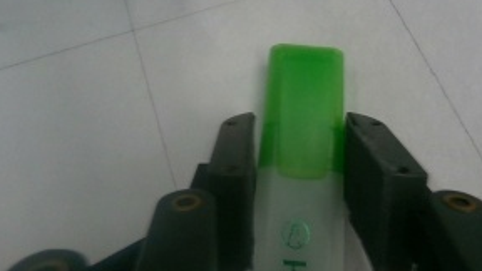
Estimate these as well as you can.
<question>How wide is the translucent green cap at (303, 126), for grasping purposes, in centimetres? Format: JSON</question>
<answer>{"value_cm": 1.9}</answer>
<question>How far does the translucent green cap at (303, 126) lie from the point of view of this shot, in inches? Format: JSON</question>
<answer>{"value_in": 3.4}</answer>
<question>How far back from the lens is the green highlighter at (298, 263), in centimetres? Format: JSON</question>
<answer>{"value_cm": 8.6}</answer>
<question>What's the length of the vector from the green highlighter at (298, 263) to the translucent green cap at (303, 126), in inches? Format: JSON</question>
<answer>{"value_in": 1.3}</answer>
